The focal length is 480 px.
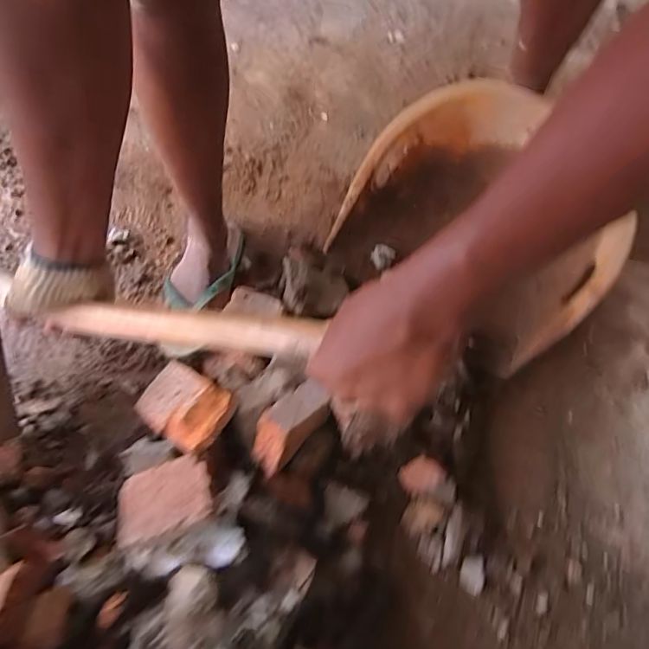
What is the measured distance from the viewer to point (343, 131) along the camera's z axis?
966mm

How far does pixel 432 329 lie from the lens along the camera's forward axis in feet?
1.018

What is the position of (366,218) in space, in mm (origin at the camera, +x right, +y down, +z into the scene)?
(74, -187, 851)

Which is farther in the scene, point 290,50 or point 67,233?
point 290,50

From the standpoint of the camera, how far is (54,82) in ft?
1.111

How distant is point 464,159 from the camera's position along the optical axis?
2.867 feet

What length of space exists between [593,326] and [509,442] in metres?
0.258

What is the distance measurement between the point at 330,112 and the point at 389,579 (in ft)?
2.804

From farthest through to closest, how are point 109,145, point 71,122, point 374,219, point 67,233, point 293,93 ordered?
point 293,93 > point 374,219 > point 67,233 > point 109,145 > point 71,122

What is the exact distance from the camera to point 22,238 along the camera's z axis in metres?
0.898

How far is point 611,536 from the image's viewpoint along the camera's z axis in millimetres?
678

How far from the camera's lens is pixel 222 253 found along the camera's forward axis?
31.37 inches

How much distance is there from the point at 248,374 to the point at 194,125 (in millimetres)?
337

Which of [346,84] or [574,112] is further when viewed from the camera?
[346,84]

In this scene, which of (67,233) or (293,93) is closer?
(67,233)

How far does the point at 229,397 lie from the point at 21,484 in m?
0.347

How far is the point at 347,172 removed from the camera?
0.924 metres

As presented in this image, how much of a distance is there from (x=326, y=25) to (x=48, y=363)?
914 millimetres

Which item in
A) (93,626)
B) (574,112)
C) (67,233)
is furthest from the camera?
(93,626)

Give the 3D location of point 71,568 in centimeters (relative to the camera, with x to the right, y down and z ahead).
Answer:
(-33.5, 32.3, 63.7)

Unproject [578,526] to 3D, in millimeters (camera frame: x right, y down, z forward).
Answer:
(361, 287, 684)

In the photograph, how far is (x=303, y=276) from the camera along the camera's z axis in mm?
777

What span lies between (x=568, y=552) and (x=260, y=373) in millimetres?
496
